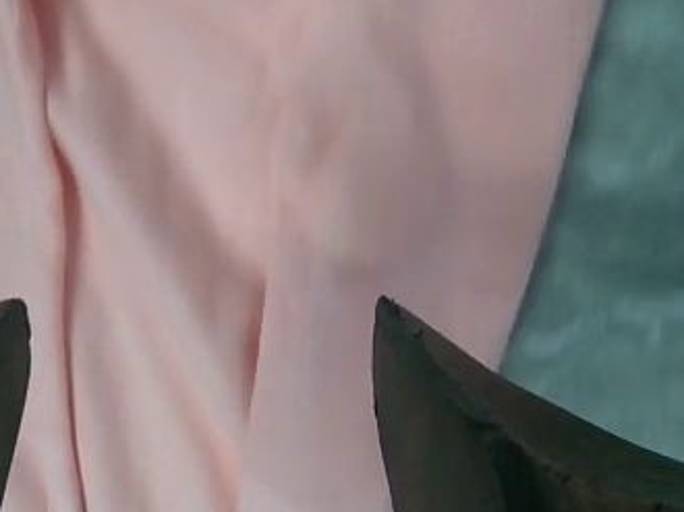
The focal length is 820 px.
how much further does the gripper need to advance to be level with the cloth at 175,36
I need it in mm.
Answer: Something like 89 mm.
